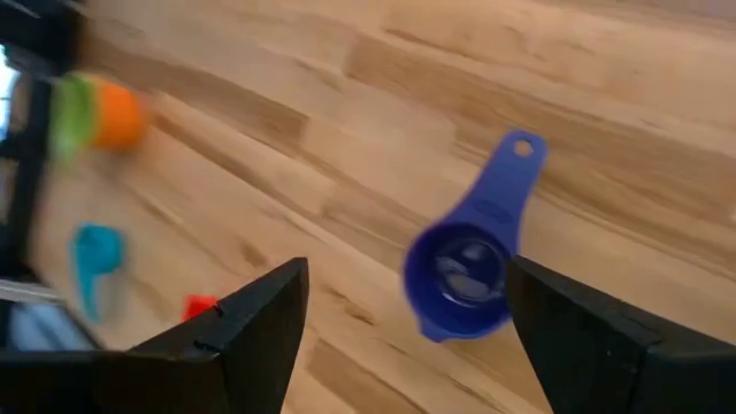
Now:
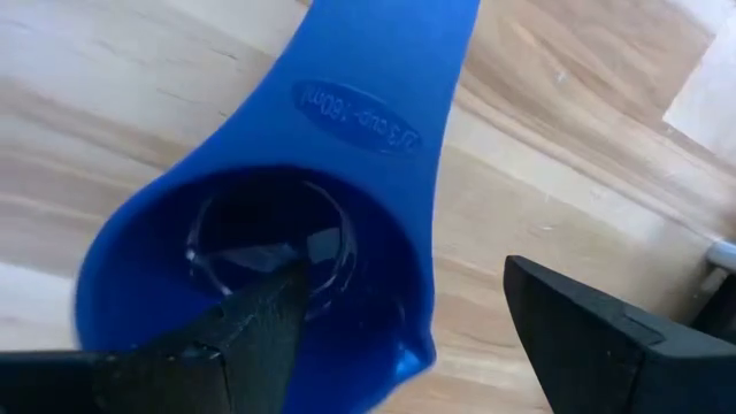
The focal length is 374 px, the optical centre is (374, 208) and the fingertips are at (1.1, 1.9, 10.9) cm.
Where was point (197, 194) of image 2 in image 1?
[440, 239]
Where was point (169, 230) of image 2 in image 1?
[431, 252]
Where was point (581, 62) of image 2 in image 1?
[646, 188]
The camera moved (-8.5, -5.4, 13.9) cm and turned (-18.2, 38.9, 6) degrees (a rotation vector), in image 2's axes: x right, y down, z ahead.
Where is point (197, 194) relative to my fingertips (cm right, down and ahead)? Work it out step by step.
Match in image 1: (440, 239)
Lens distortion: small
Without the rotation = (440, 239) rotated by (18.2, -38.9, -6) degrees = (160, 117)
Parallax in y = 117 - 194 = -77 px
Pixels from centre = 117 - 208 = -91 px
Depth = (focal length * move down - pixels from centre * move ahead) / parallax = (374 * (-5.4) - (-91) * 13.9) / (-77) = (-2019.6 - (-1264.9)) / (-77) = -754.7 / (-77) = 9.8 cm
Right of the camera = (x - centre x) * depth / focal length = (197 - 374) * 9.8 / 374 = -4.6 cm
Down from the camera = (y - centre y) * depth / focal length = (194 - 208) * 9.8 / 374 = -0.4 cm
Offset = (right, down, depth) - fingertips = (-4.6, -0.4, 9.8) - (1.1, 1.9, 10.9) = (-5.7, -2.3, -1.1) cm
Between the fingers? no
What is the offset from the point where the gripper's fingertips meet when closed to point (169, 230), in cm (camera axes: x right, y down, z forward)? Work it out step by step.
Match in image 1: (431, 252)
Lens distortion: small
Without the rotation = (431, 252) rotated by (18.2, -38.9, -6) degrees = (151, 133)
Parallax in y = 133 - 230 = -97 px
Pixels from centre = 133 - 208 = -75 px
Depth = (focal length * move down - pixels from centre * move ahead) / parallax = (374 * (-5.4) - (-75) * 13.9) / (-97) = (-2019.6 - (-1042.5)) / (-97) = -977.1 / (-97) = 10.1 cm
Right of the camera = (x - centre x) * depth / focal length = (169 - 374) * 10.1 / 374 = -5.5 cm
Down from the camera = (y - centre y) * depth / focal length = (230 - 208) * 10.1 / 374 = 0.6 cm
Offset = (right, down, depth) - fingertips = (-5.5, 0.6, 10.1) - (1.1, 1.9, 10.9) = (-6.6, -1.3, -0.8) cm
Between the fingers? no
